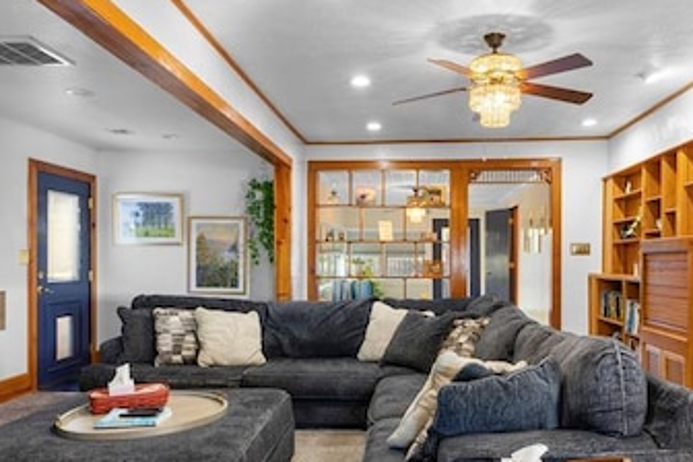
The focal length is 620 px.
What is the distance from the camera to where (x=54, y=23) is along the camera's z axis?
3.41 meters

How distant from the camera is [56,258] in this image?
20.7 feet

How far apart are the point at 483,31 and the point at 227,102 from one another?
1.77 meters

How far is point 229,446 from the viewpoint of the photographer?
8.05 feet

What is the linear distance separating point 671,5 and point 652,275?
7.24 ft

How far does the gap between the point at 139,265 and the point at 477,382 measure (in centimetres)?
569

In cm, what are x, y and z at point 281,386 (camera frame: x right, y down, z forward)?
(-43, 107, 420)

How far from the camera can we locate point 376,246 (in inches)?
270

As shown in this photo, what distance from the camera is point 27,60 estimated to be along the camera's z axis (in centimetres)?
403

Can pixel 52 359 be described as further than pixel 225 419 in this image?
Yes

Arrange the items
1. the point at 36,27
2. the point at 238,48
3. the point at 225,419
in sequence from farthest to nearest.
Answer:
the point at 238,48
the point at 36,27
the point at 225,419

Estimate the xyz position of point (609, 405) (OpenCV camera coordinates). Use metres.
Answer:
(0.84, 0.56, 1.88)

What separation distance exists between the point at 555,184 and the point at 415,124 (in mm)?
1801

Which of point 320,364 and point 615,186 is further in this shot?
point 615,186

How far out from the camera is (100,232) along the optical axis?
7.02 m

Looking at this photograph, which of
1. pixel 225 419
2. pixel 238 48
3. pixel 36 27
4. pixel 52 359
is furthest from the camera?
pixel 52 359

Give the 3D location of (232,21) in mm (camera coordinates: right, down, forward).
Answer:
(-644, -1191, 3689)

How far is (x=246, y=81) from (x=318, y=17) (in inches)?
53.8

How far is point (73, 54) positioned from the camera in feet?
12.9

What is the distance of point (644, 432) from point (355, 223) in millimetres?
5168

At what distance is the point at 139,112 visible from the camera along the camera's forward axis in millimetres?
5362

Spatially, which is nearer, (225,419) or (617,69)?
(225,419)

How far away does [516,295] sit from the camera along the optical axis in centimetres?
746
